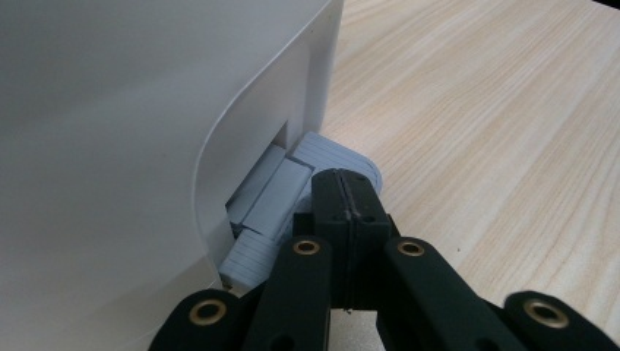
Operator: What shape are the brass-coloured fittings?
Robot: Round rings.
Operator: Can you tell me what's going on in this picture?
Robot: A black gripper is reaching toward a ridged grey part at the base of a smooth white object on a light wood-grain surface.
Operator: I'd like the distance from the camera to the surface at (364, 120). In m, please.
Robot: 0.166 meters.
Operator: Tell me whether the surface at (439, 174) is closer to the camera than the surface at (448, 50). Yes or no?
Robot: Yes.
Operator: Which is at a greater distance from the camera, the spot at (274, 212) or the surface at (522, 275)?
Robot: The surface at (522, 275).
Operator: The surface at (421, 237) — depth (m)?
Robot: 0.126 meters.
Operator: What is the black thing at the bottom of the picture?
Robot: It is a mechanical gripper with its fingers close together.
